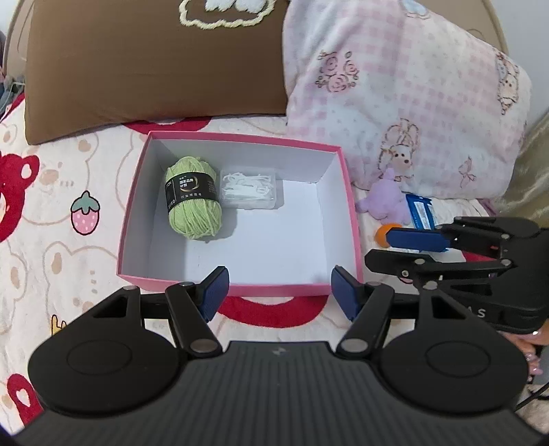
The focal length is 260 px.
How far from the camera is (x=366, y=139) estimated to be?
41.0 centimetres

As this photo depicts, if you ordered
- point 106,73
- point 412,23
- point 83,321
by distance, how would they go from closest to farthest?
1. point 83,321
2. point 412,23
3. point 106,73

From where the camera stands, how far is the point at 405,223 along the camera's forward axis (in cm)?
45.2

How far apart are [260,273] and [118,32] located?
0.478m

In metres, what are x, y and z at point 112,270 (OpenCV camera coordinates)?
(-0.252, 0.090, 0.325)

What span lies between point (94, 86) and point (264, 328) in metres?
0.501

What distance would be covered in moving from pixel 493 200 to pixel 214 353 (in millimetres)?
796

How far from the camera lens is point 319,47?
0.331 meters

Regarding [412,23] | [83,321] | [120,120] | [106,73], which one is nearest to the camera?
[83,321]

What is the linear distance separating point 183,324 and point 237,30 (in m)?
0.418

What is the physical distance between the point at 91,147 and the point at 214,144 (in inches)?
10.85

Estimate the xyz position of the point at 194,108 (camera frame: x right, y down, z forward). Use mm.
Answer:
(-153, -191, 432)

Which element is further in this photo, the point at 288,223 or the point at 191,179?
the point at 288,223

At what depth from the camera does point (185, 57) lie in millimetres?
349

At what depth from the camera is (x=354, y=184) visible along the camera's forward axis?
1.572ft

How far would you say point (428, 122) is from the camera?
1.344 feet

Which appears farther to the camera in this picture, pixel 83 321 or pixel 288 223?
pixel 288 223

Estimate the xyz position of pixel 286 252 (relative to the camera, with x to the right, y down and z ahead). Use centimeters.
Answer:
(1.5, 6.4, 40.1)

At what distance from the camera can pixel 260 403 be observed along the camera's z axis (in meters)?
0.042

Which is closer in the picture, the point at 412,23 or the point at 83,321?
the point at 83,321

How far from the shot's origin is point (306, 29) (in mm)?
319

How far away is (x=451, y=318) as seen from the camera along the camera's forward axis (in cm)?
6.9

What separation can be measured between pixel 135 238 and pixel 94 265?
11.8cm
